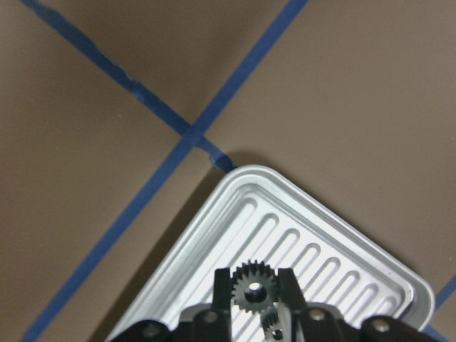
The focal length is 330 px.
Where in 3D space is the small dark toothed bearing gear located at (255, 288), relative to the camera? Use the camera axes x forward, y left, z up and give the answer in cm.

(14.5, -1.1, -5.2)

